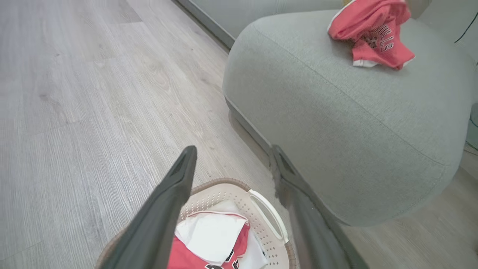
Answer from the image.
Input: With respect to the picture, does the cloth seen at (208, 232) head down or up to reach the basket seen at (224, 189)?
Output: up
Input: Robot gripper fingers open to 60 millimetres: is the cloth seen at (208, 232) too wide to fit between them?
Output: yes
